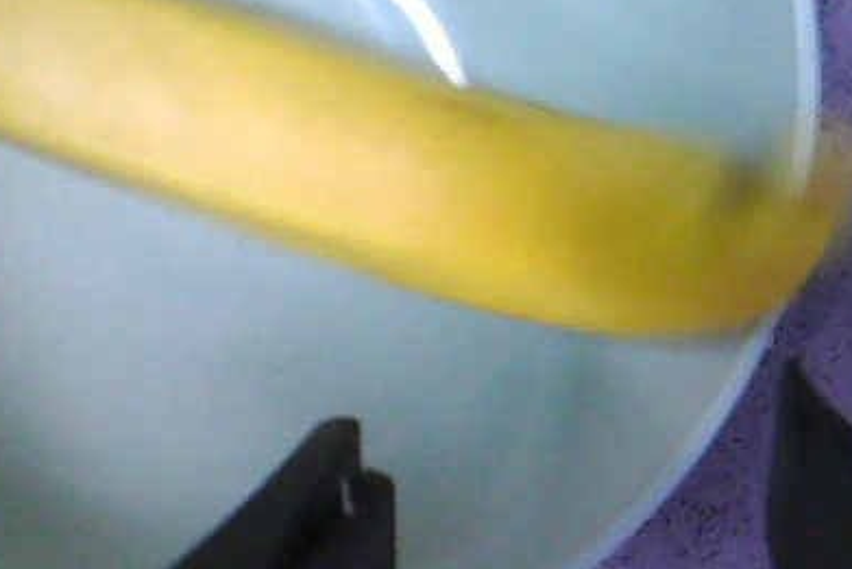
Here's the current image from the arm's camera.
Which way should the gripper move sideways to line up with the banana, left or right? Answer: left
Would a 10 cm forward shift leave the gripper's fingertips short of the banana? (yes/no) Answer: no
